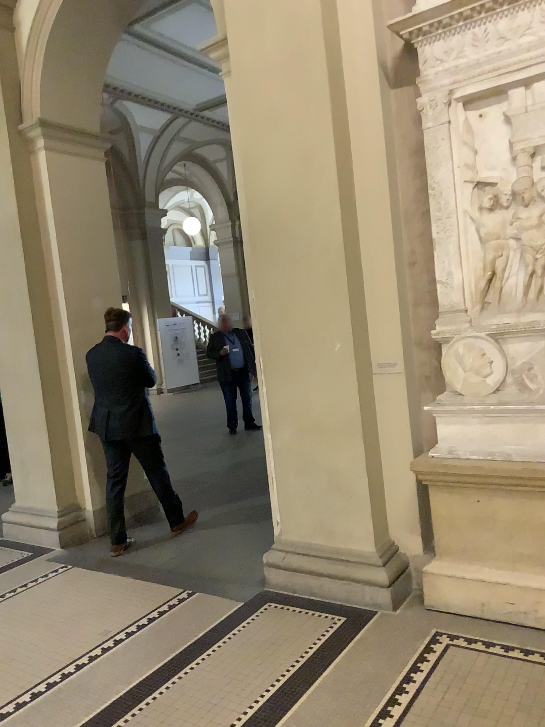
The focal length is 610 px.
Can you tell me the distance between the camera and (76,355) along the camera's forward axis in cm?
476

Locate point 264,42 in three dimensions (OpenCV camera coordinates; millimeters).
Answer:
(-51, -1701, 3230)

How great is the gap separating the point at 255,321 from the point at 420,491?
1311 millimetres

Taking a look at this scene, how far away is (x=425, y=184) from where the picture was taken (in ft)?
10.3

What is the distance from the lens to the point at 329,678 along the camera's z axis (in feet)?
8.29

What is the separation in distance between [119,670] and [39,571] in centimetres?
157

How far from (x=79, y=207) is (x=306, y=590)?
11.2 feet

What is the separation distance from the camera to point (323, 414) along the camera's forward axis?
3283 mm

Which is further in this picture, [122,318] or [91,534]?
[91,534]

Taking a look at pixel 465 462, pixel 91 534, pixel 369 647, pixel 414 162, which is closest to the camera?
pixel 369 647

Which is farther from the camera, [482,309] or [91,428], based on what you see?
[91,428]

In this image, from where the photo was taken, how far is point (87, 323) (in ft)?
16.1

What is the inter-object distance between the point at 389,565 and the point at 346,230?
178cm

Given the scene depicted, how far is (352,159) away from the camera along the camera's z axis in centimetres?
316

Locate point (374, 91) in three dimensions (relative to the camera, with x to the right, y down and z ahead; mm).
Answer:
(524, -1401, 3135)

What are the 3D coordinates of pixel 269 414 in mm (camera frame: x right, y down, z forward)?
(-23, 307, 3486)

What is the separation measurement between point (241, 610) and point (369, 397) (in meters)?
1.33

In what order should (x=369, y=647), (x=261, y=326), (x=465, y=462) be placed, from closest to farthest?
(x=369, y=647) → (x=465, y=462) → (x=261, y=326)

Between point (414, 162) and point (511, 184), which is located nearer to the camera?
point (511, 184)

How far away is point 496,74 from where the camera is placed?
2777 millimetres

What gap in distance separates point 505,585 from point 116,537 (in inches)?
108

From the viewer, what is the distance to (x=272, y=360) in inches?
135

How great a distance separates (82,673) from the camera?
9.18 feet
